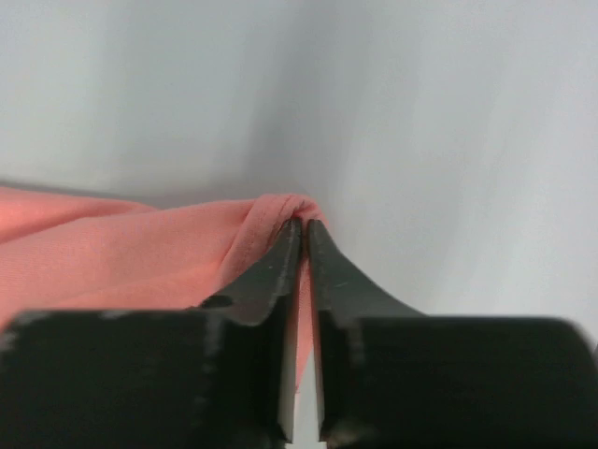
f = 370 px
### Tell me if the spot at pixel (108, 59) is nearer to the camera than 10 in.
Yes.

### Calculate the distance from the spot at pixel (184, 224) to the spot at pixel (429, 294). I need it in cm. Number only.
12.7

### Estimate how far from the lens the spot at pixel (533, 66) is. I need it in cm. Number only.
17.3

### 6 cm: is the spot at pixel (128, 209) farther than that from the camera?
Yes.

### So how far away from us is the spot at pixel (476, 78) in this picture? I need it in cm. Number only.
17.1

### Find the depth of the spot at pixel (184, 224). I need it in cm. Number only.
15.6

